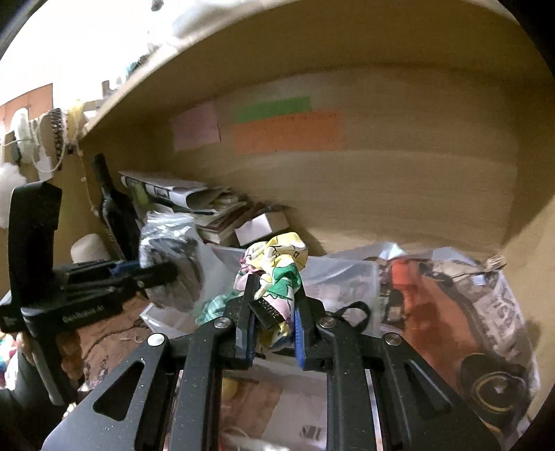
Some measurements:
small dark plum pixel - not visible
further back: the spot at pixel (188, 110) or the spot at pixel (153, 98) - the spot at pixel (188, 110)
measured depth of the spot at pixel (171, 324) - 9.1 inches
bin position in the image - (347, 277)
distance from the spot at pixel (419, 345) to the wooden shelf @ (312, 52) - 14.4 inches
